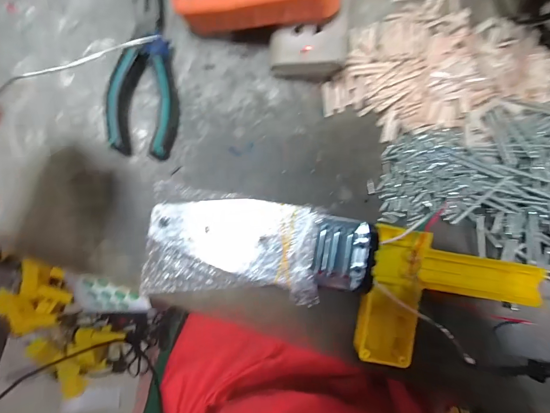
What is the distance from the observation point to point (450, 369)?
0.334 m

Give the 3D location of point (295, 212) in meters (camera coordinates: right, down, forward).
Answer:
(0.017, 0.005, 0.268)

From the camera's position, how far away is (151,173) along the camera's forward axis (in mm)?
278

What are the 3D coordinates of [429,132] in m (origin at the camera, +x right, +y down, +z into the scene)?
(0.141, -0.067, 0.296)

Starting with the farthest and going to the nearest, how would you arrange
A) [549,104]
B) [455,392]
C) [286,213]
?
[455,392] → [549,104] → [286,213]

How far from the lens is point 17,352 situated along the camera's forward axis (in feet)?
3.065

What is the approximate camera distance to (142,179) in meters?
0.278

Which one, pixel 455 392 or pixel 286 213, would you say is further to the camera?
pixel 455 392

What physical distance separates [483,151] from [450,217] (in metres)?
0.064

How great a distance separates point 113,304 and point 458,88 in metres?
0.369

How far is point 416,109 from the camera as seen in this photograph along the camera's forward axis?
294 millimetres

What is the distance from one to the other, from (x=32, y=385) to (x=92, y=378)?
10.19 inches

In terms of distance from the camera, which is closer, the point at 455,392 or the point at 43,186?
the point at 43,186

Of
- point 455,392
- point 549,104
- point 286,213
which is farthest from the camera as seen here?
point 455,392

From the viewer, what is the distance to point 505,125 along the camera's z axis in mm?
291

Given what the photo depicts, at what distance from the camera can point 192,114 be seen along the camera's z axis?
0.282 meters

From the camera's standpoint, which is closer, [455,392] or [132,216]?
[132,216]

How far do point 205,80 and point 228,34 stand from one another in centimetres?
4.4

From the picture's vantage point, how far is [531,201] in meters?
0.286

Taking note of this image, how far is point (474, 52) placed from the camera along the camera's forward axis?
0.966 ft

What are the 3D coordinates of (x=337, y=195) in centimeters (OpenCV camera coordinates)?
(5.7, -1.0, 29.5)

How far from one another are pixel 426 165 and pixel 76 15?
33.2 cm

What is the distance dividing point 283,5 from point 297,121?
90mm
